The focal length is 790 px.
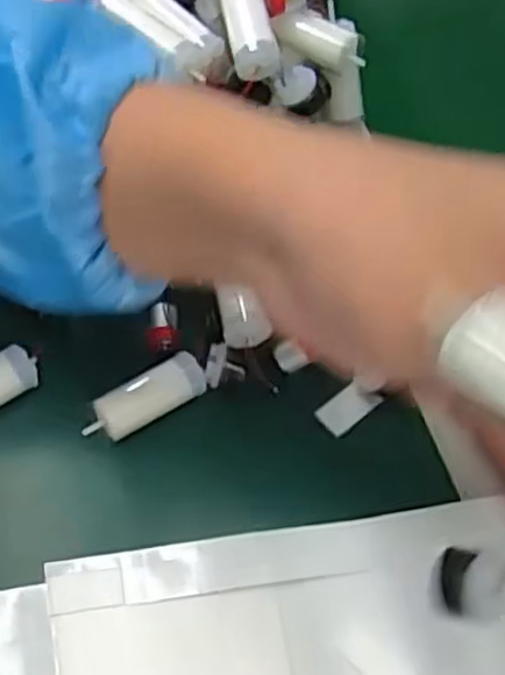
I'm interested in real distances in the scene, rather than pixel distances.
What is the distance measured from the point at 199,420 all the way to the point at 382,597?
4.25 inches

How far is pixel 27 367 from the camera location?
34.1cm

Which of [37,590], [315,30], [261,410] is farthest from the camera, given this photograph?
[315,30]

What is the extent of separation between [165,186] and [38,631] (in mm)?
181

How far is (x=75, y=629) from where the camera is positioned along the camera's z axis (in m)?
0.300

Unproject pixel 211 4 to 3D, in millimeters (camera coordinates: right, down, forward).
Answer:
(-21, -163, 396)

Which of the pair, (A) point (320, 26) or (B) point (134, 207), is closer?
(B) point (134, 207)

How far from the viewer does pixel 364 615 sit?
1.041ft

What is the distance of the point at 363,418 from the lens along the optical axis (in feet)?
1.200

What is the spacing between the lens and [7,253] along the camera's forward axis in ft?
0.890

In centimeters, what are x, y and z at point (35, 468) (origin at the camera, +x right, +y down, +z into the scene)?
(-9.4, 5.7, 33.1)

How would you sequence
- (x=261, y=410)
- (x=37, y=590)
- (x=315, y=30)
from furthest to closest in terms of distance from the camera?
(x=315, y=30)
(x=261, y=410)
(x=37, y=590)

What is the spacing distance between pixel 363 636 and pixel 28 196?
0.211m

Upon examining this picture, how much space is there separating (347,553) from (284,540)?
0.088ft

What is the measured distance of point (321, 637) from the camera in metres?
0.312

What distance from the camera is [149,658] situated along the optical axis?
0.989 ft

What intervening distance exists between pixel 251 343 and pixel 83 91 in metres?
0.145

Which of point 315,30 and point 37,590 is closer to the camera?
point 37,590

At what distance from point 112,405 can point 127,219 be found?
110 millimetres

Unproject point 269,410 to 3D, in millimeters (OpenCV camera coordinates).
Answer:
(7, 34, 362)

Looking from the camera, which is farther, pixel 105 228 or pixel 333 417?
pixel 333 417

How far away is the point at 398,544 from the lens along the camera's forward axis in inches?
13.06

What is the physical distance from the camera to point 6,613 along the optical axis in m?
0.299
